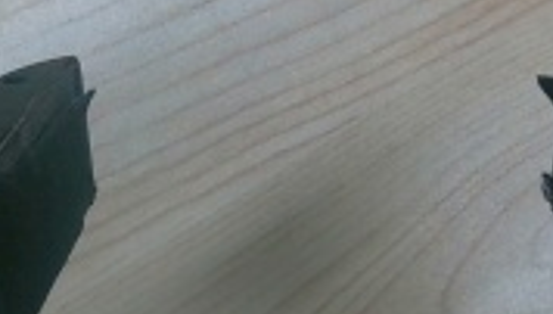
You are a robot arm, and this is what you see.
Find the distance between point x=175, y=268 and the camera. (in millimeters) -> I'd say 140 millimeters.
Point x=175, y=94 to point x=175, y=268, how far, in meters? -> 0.036 meters
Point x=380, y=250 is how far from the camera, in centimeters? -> Approximately 14.0 centimeters.
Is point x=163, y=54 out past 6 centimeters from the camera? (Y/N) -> Y
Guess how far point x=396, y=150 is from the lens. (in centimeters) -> 14.3 centimeters from the camera.
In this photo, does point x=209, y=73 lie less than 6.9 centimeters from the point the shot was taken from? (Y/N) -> N
